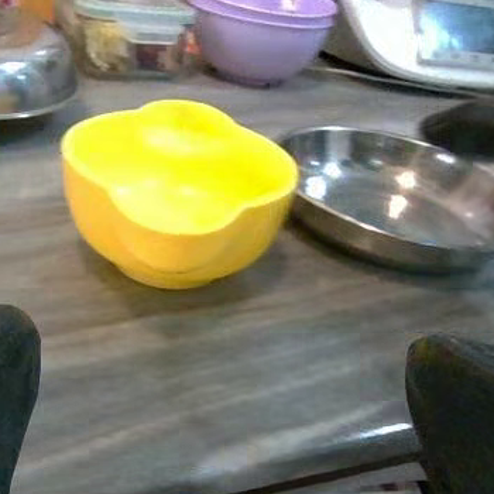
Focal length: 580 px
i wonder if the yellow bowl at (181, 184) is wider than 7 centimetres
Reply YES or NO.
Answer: YES
